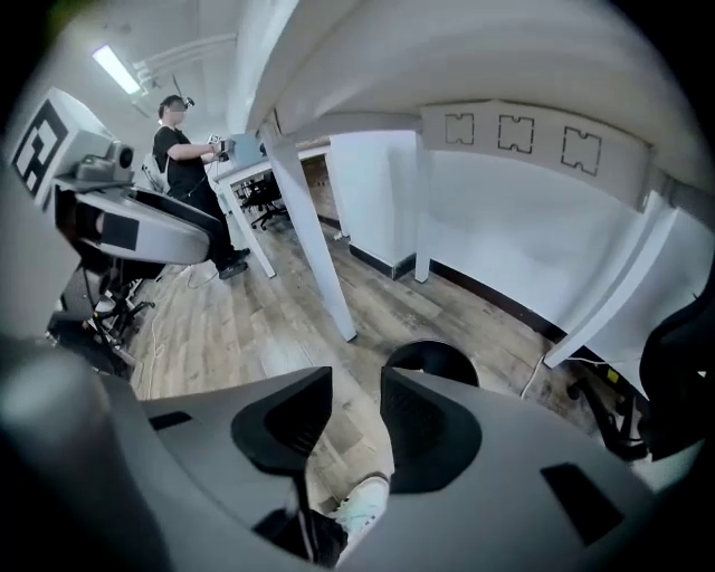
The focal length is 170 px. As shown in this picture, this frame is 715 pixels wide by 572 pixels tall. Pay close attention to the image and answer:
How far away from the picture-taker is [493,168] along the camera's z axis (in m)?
0.418

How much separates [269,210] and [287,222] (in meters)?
0.497

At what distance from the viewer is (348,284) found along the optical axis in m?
0.981

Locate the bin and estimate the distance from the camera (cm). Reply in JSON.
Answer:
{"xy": [432, 361], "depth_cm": 45.6}

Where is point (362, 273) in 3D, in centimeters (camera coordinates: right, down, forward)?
(3.3, -7.2, 103.5)

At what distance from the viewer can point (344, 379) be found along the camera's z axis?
1.946 feet

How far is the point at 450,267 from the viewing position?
2.642 ft

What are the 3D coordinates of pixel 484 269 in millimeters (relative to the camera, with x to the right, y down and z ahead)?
(575, -68, 657)

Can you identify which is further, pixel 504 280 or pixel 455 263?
pixel 455 263

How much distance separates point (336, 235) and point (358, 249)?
1.452 ft

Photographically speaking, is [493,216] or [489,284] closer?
[493,216]

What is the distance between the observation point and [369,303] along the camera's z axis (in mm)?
852

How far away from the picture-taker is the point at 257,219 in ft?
7.217

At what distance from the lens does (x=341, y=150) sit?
707mm

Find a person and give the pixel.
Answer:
[170, 140]

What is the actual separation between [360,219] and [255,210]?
228.2 cm

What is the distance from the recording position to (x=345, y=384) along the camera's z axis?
577 millimetres

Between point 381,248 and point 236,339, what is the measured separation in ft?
3.142

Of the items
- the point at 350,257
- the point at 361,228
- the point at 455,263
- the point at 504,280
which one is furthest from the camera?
the point at 350,257
